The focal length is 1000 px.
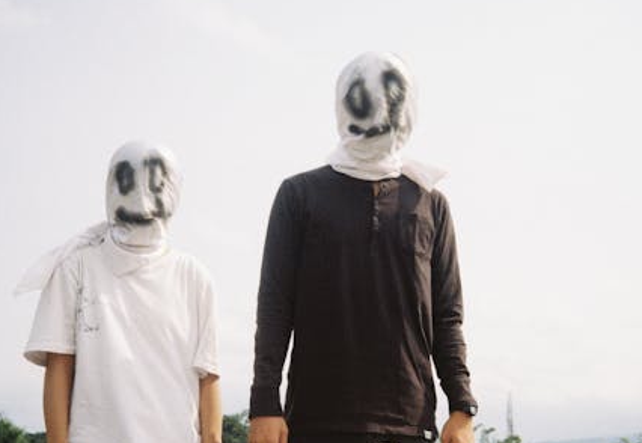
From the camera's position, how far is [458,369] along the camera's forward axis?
2.81 metres

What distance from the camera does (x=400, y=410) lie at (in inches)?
105

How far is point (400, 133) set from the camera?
2928 millimetres

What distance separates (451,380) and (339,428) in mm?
381

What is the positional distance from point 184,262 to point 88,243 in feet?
0.95

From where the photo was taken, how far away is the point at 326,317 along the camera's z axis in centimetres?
274

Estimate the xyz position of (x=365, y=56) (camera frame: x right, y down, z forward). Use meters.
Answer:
(0.13, -0.48, 2.93)

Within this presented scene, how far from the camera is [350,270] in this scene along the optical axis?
2.77 m

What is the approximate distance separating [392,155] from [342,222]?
268 mm

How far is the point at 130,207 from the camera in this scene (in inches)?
116

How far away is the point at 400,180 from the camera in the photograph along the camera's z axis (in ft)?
9.58

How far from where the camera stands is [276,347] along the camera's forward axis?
2732 mm

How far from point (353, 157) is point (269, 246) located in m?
0.36

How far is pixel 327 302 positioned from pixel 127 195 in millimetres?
697

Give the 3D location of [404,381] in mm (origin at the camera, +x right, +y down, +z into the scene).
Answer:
(228, 437, 2690)

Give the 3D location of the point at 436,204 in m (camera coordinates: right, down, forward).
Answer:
(0.34, -0.05, 2.95)

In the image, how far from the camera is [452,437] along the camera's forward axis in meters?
2.69

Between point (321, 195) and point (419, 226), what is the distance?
0.97 feet
